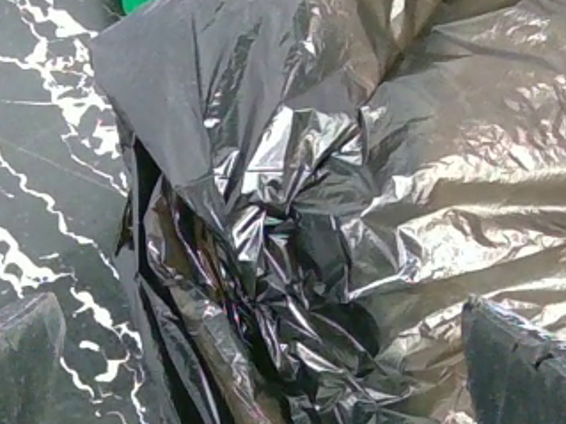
camera to the spot at pixel (229, 382) longer than camera to the spot at pixel (531, 57)?
[a] Yes
[b] No
b
distance from the spot at pixel (531, 57) to the spot at pixel (306, 183)?
[a] 12.9 centimetres
[b] 4.8 centimetres
[c] 2.9 centimetres
[d] 7.8 centimetres
d
What's the z-distance of the spot at pixel (38, 258) from the camera?
[a] 93.2 centimetres
[b] 199.1 centimetres
[c] 43.6 centimetres
[d] 425.2 centimetres
c
How far is the spot at pixel (455, 263) from where the picture was taken?
[a] 32.0 centimetres
[b] 16.5 centimetres
b
Along the viewing direction, how far away is the spot at pixel (146, 89)?
[a] 52.1 centimetres
[b] 91.4 centimetres
[c] 16.9 centimetres
[d] 29.7 centimetres
c
